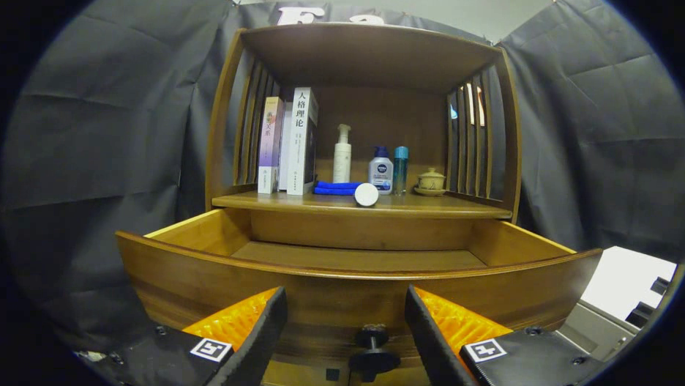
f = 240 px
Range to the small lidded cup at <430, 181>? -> 59.7 cm
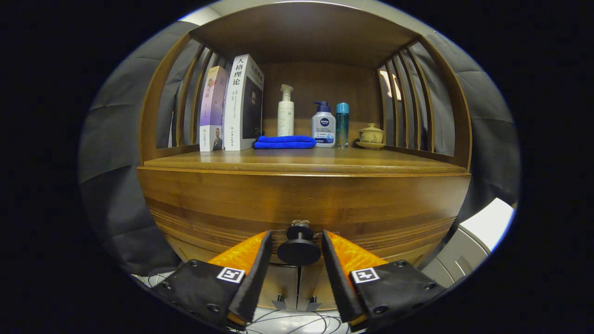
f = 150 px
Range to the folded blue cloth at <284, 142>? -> 32.0 cm
